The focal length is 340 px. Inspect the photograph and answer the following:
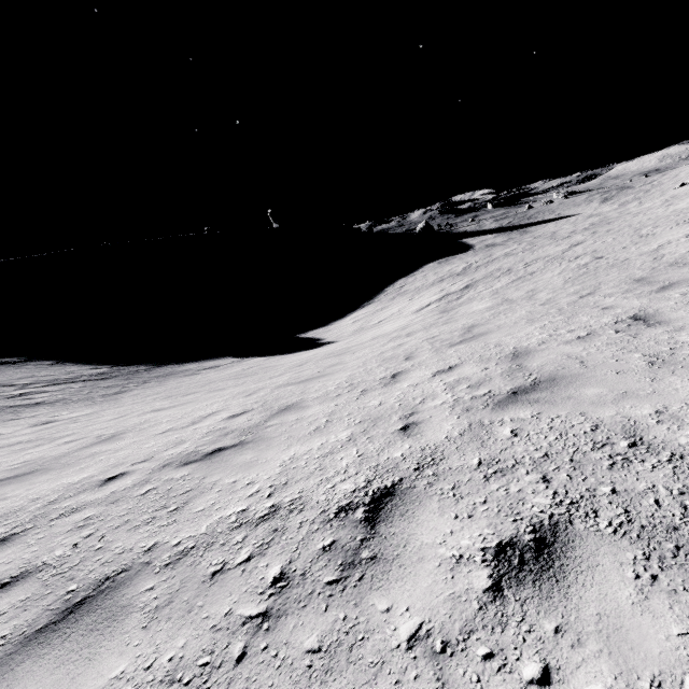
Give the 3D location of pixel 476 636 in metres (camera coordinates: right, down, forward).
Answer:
(0.60, 1.33, 1.57)

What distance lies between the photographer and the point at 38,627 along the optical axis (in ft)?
7.54

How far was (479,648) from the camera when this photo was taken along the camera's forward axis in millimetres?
1519

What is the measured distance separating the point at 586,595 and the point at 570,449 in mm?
1347

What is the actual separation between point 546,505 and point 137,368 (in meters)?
26.4

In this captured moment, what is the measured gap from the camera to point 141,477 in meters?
4.59

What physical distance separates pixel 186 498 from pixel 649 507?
3.92 m

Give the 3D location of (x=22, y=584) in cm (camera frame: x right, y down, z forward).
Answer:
(-263, 195, 281)

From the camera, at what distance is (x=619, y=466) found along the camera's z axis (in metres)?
2.41

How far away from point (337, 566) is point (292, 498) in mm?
1013

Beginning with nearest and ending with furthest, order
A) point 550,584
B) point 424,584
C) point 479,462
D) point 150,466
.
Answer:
point 550,584 < point 424,584 < point 479,462 < point 150,466

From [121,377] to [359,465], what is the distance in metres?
22.5

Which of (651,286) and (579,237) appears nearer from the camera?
(651,286)

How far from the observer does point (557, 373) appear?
14.2 ft

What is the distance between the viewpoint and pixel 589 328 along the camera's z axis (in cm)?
585

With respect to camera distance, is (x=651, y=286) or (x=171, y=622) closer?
(x=171, y=622)

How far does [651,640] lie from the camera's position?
1.39 m

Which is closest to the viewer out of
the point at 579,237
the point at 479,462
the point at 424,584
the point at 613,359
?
the point at 424,584

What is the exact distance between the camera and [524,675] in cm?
138

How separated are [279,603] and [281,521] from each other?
2.56ft

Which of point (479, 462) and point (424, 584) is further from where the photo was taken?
point (479, 462)

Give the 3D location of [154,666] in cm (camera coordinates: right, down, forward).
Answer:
(-100, 170, 182)

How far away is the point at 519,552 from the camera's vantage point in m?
1.94
